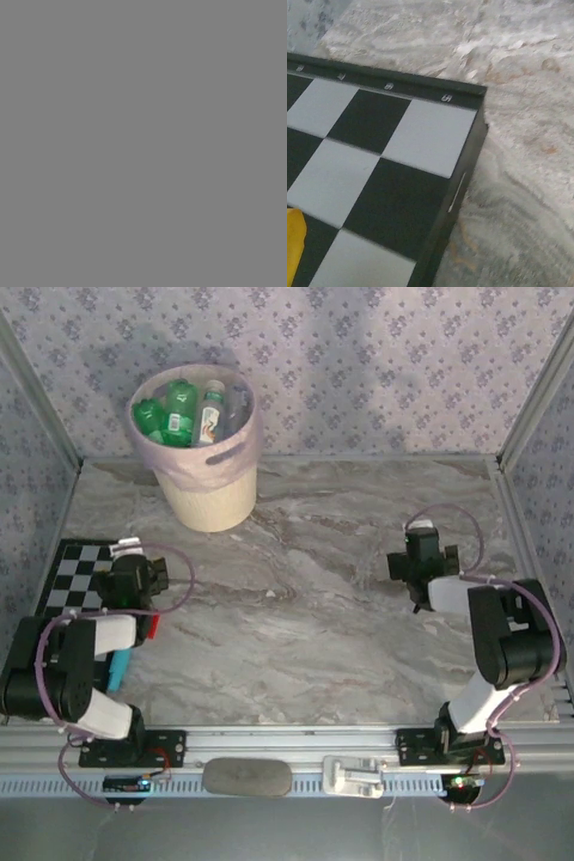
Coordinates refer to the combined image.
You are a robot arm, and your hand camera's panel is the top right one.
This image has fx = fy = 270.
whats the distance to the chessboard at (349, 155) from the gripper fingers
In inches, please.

About 3.0 in.

